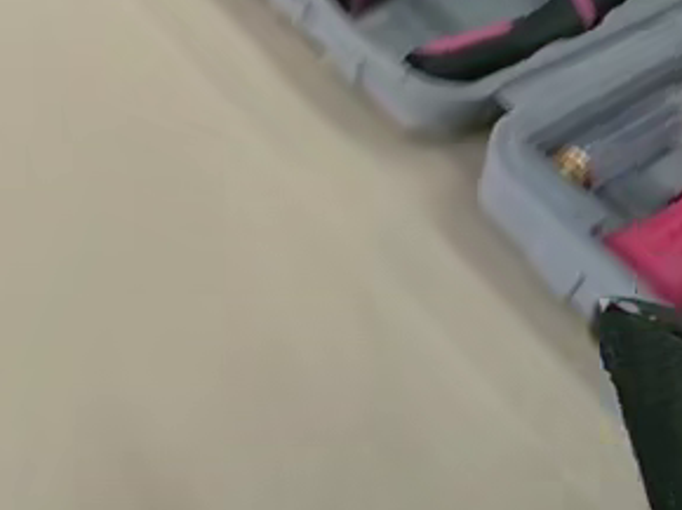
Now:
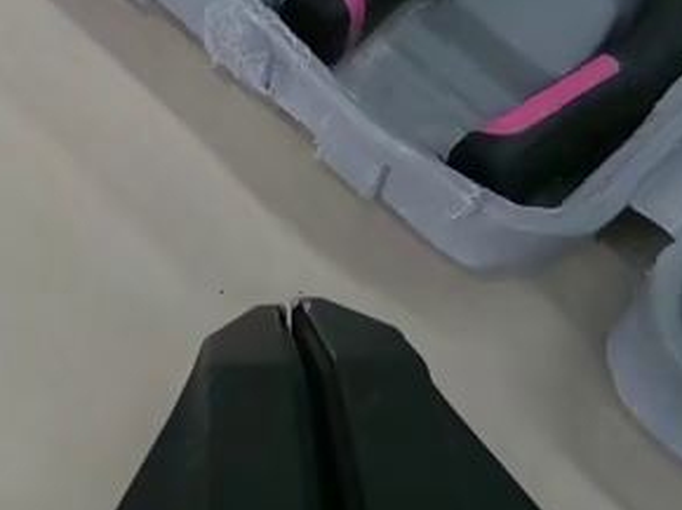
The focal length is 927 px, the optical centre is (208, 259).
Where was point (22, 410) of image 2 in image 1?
[139, 153]
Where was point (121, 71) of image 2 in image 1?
[220, 9]
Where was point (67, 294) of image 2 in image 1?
[171, 109]
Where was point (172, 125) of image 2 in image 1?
[245, 40]
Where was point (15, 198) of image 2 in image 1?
[149, 61]
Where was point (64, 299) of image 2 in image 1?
[169, 111]
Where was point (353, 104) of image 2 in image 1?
[350, 29]
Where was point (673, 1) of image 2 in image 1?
[556, 5]
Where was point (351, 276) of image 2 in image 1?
[335, 126]
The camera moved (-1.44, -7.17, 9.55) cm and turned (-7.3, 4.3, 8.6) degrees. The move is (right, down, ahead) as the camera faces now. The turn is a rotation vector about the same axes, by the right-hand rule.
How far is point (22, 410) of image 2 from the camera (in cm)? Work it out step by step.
Same point in image 1: (139, 153)
Lens distortion: small
Corrected for the turn = (139, 153) rotated by (7.3, -4.3, -8.6) degrees = (42, 47)
Shift in y = 47 − 410 = -363 px
Pixels from centre = 47 − 259 = -212 px
Depth = (focal length × move down − pixels from centre × move ahead) ÷ shift = (927 × (-7.17) − (-212) × 9.55) ÷ (-363) = (-6646.59 − (-2024.6)) ÷ (-363) = -4621.99 ÷ (-363) = 12.7 cm
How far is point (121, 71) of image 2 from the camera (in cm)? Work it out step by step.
Same point in image 1: (220, 9)
Lens distortion: small
Corrected for the turn = (220, 9) rotated by (7.3, -4.3, -8.6) degrees = (101, -117)
Shift in y = -117 − 71 = -188 px
Pixels from centre = -117 − 259 = -376 px
Depth = (focal length × move down − pixels from centre × move ahead) ÷ shift = (927 × (-7.17) − (-376) × 9.55) ÷ (-188) = (-6646.59 − (-3590.8)) ÷ (-188) = -3055.79 ÷ (-188) = 16.3 cm
